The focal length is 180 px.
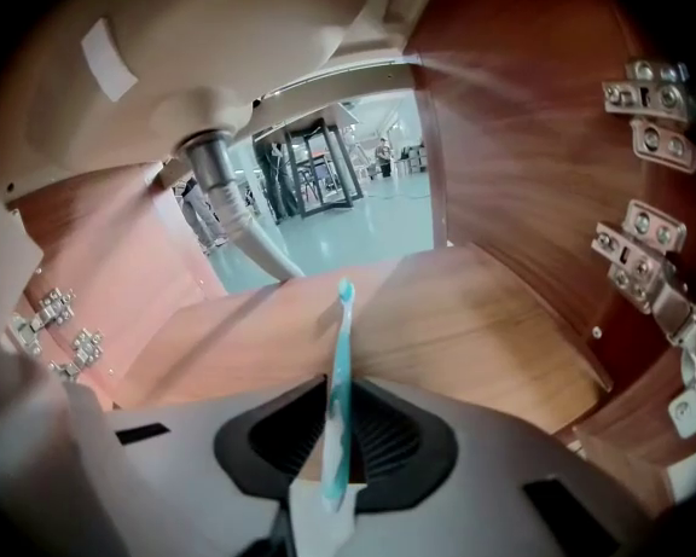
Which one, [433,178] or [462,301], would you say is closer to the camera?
[462,301]

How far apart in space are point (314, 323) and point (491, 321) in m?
0.157

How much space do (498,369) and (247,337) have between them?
0.751 ft

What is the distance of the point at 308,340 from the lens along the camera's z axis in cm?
15.9

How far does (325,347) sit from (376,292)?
0.078 meters

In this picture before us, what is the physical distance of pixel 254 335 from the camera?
7.14 inches

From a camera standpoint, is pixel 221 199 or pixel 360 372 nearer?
pixel 360 372

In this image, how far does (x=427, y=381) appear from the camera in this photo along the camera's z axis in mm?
102

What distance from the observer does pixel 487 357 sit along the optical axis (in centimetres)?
10.0

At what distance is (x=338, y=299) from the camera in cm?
19.9

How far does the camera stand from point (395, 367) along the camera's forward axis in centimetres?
11.6

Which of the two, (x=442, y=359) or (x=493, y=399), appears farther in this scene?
(x=442, y=359)

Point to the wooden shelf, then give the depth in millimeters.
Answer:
[485, 328], 118 millimeters

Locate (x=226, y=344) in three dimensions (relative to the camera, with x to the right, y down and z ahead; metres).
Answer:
(-0.139, 0.075, 0.177)

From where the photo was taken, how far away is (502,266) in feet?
0.546

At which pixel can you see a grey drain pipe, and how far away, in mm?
(221, 189), 148 mm

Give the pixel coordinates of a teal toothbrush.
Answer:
(337, 382)

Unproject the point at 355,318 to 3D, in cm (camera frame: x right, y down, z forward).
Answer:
(0.7, 3.7, 16.7)

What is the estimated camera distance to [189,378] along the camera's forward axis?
0.142 metres

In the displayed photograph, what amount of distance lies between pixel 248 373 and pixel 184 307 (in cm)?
30.2
